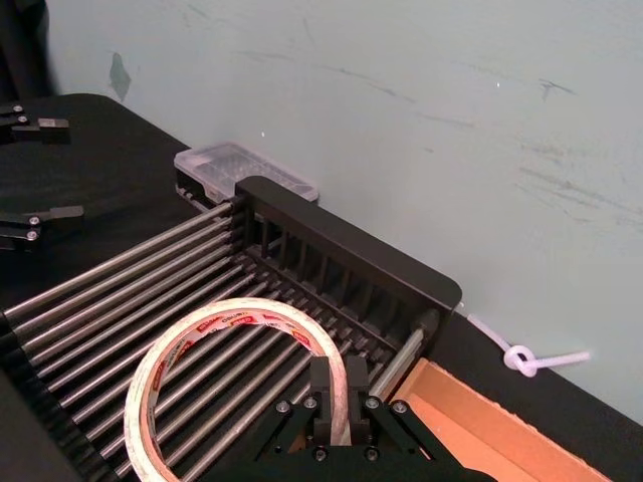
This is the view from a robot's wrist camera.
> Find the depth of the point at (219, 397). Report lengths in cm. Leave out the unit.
28.6
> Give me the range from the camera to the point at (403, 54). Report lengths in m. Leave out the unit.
0.325
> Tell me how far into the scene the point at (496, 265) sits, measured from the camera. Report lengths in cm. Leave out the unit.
34.8
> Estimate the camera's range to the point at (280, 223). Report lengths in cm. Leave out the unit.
34.5
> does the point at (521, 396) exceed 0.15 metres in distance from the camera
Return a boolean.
true
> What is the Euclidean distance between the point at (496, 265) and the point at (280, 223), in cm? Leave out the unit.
19.4
